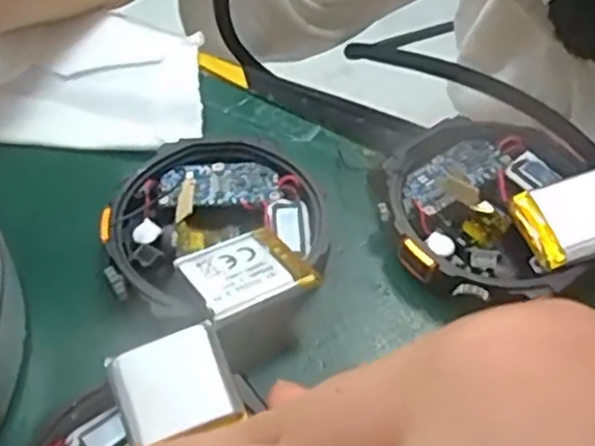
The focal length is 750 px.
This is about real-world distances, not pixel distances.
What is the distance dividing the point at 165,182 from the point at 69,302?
0.036m

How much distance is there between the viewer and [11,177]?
0.184m

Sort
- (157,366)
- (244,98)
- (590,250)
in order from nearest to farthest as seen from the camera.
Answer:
(157,366), (590,250), (244,98)

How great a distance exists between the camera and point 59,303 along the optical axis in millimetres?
161

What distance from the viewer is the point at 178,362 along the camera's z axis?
13.8 centimetres

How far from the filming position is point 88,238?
0.564 feet

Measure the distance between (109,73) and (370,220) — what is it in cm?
8.4

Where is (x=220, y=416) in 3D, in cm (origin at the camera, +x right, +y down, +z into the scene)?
(-1.4, 3.5, 13.4)

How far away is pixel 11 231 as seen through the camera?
0.174 metres

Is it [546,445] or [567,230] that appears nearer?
[546,445]

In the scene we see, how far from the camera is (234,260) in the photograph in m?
0.153

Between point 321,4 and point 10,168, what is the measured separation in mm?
134

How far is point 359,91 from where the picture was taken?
0.408 metres

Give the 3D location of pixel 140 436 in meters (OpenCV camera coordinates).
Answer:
(-0.028, 0.038, 0.133)

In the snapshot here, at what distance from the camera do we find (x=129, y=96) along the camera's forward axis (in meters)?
0.200

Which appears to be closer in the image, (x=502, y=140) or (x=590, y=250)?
(x=590, y=250)

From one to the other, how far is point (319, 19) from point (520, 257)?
0.457ft

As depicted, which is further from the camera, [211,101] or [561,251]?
[211,101]

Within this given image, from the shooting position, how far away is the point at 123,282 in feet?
0.517

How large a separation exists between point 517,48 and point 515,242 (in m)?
0.196

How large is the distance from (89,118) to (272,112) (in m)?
0.048

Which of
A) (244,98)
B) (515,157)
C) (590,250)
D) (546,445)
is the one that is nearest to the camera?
(546,445)

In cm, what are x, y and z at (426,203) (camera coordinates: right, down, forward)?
(2.9, -0.4, 17.2)
